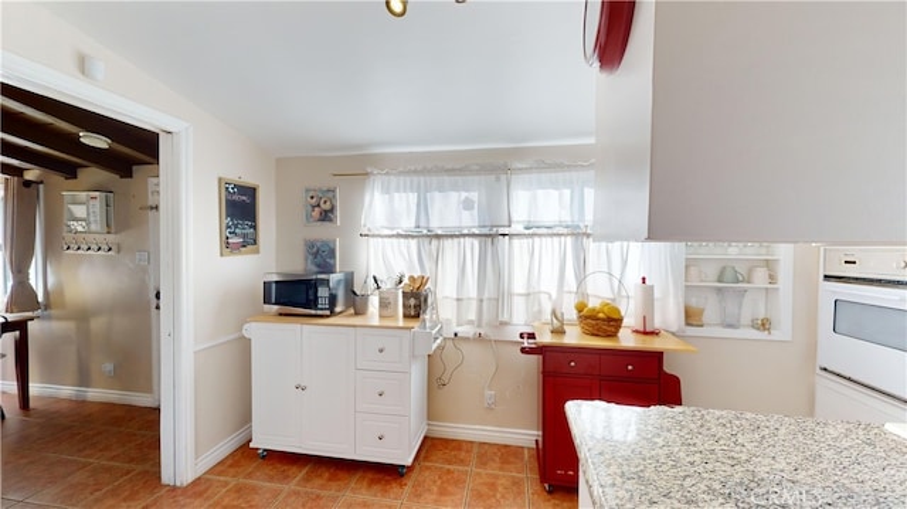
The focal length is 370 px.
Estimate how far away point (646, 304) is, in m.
2.16
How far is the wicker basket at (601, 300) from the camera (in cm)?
205.7
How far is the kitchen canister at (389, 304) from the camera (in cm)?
236.7
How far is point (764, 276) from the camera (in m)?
2.30
